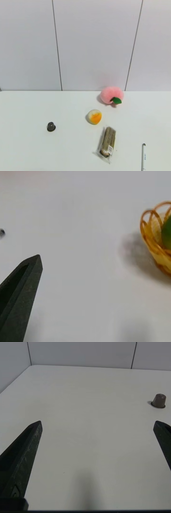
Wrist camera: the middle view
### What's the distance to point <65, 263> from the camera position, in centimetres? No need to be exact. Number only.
30

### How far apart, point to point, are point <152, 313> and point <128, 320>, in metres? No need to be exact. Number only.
0.03

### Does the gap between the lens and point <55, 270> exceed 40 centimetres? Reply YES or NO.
NO.

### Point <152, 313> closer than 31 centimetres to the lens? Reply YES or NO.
YES.

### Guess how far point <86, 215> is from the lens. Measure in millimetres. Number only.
369

